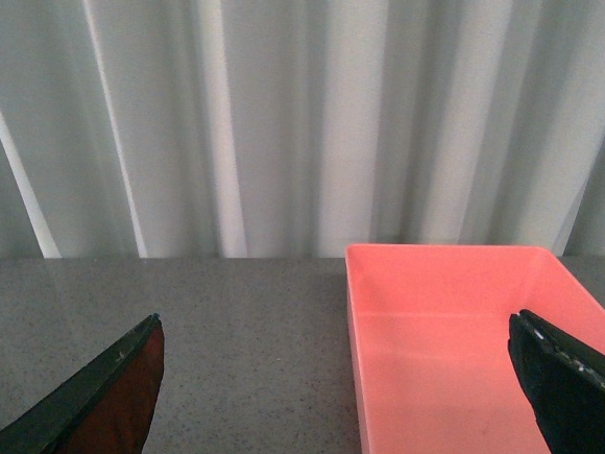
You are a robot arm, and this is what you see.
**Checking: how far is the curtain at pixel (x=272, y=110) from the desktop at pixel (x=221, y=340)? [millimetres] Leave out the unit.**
316

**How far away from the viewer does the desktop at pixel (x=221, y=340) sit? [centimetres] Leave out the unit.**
51.0

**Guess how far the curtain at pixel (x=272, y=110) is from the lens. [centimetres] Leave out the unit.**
57.7

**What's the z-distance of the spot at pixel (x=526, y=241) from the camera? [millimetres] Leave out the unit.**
672

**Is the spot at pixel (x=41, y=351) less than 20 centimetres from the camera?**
No

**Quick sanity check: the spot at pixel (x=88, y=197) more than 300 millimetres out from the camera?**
Yes

